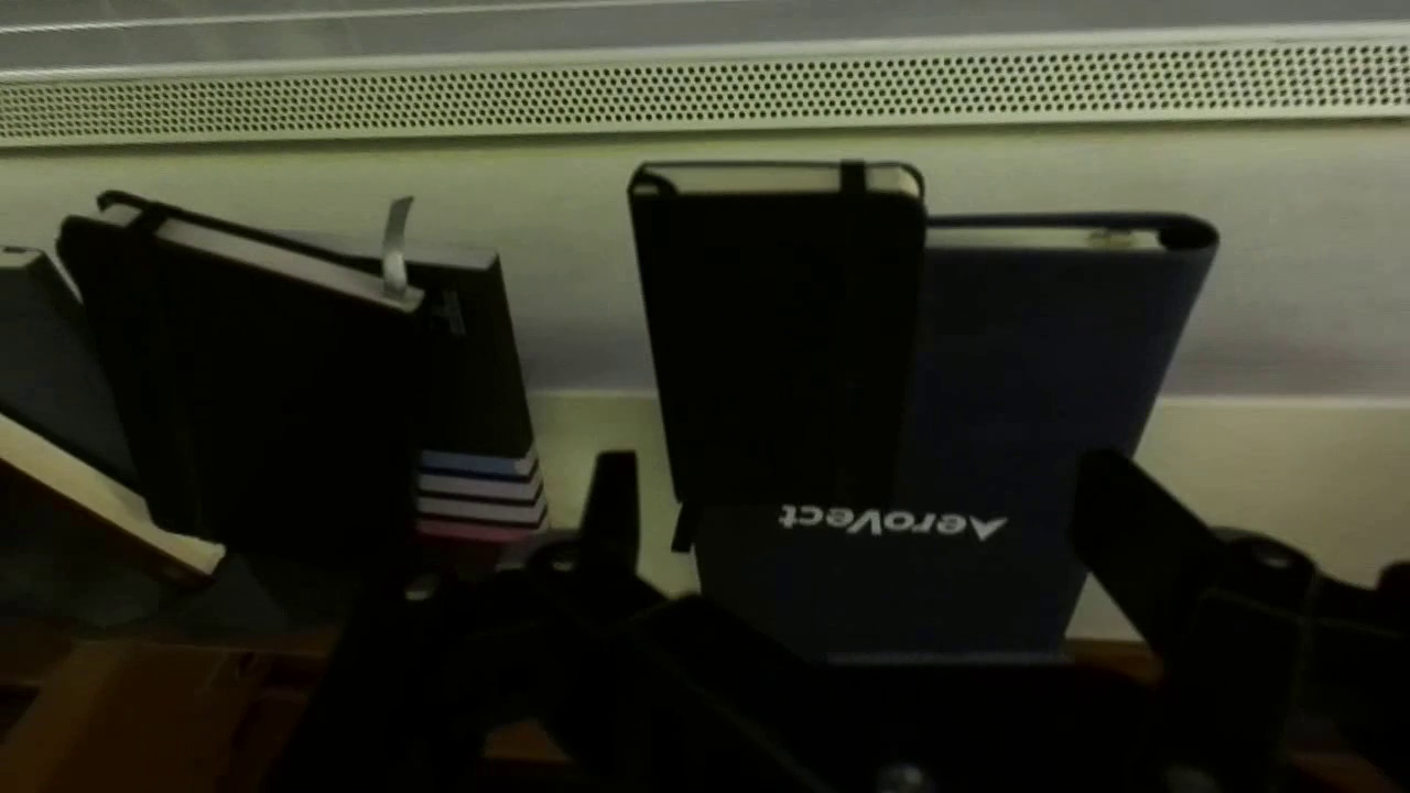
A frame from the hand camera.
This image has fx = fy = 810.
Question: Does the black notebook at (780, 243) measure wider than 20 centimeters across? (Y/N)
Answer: N

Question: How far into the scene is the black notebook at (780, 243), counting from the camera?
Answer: 18.6 centimeters

